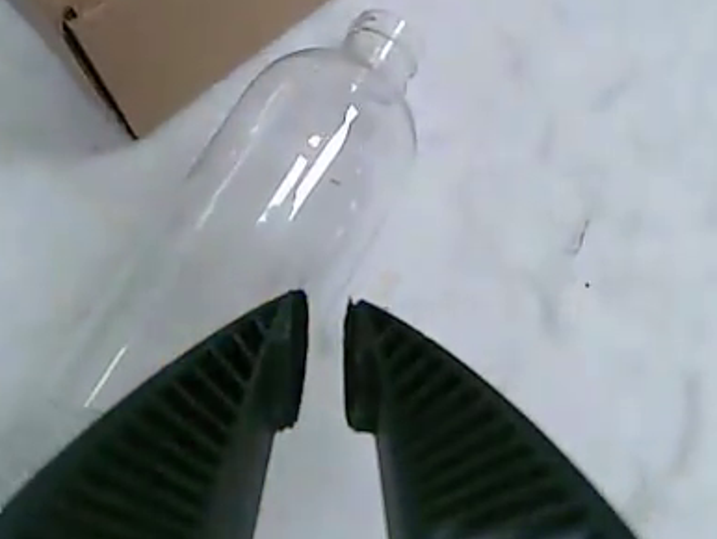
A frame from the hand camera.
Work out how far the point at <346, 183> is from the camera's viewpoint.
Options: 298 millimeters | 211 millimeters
211 millimeters
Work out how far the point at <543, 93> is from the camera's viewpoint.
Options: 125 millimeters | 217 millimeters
217 millimeters
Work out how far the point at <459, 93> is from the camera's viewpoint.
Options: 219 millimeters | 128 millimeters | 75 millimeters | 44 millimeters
219 millimeters
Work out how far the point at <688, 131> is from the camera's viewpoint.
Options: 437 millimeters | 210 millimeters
210 millimeters
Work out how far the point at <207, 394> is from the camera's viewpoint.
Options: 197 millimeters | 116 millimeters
116 millimeters
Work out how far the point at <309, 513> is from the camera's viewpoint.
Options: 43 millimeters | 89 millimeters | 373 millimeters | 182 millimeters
182 millimeters
